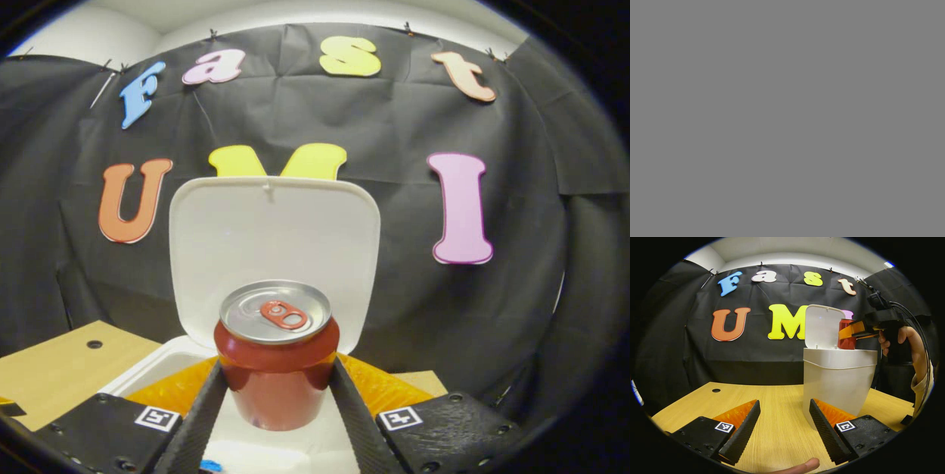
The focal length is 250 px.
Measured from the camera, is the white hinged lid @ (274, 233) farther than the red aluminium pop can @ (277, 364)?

Yep.

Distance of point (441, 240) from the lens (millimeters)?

496 mm.

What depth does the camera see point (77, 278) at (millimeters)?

569 mm.

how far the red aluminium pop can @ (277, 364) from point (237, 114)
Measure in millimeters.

677 mm.

